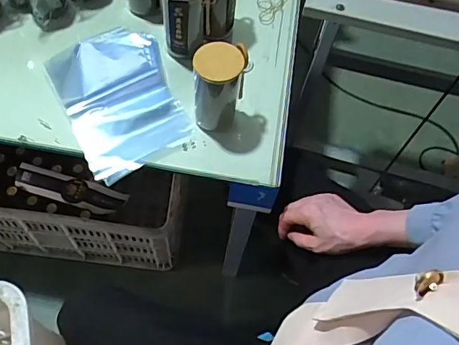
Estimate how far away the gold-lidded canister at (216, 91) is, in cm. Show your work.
Opposite edges: (220, 41), (220, 129)
Real size ≈ 13.1 cm
Size in pixels = 129 − 41 = 88 px
Focal length ≈ 450 px
Depth = focal length × real size ÷ size in pixels = 450 × 13.1 ÷ 88 = 67.0 cm
